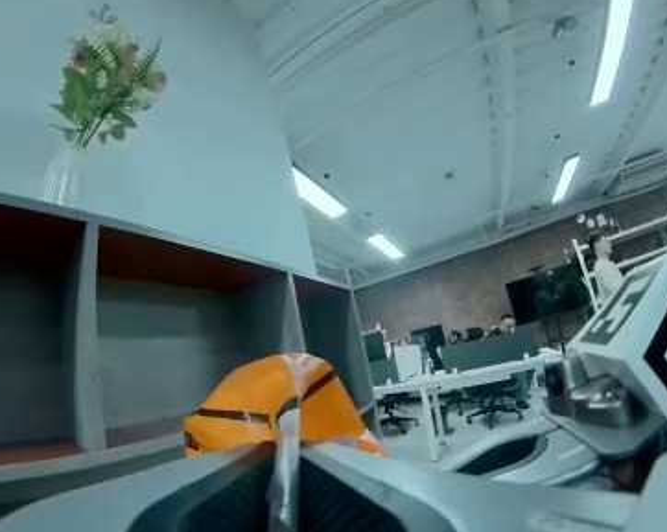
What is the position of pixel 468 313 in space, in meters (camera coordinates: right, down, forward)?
(2.327, 0.754, 4.657)

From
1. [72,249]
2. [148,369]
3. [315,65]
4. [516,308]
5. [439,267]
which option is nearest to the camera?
[72,249]

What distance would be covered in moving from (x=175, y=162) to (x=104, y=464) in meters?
0.528

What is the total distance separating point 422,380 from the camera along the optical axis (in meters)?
2.322

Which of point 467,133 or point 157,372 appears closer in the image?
point 157,372

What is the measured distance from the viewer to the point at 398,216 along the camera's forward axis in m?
3.982

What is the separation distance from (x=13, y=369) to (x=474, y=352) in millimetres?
2635

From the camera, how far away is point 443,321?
15.675 ft

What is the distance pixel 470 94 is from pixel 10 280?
2996 mm

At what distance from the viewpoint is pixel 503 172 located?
3.165 meters

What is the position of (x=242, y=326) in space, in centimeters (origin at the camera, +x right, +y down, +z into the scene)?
(-16.7, 11.2, 48.6)

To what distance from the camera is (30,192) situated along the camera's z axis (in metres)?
0.229

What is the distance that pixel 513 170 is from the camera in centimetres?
322.6

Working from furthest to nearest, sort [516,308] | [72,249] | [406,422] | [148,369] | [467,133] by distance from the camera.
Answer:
[516,308] > [406,422] > [467,133] > [148,369] > [72,249]

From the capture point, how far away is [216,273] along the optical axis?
39.3cm

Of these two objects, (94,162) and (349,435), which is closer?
(349,435)

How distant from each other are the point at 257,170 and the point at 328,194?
5.599 feet

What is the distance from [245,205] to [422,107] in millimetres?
2289

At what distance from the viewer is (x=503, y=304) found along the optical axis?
4.480m

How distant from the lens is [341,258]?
4583 millimetres

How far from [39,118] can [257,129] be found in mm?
656

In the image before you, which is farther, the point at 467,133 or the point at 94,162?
the point at 467,133

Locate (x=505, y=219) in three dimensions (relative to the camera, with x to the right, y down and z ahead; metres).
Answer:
(2.946, -0.836, 4.639)
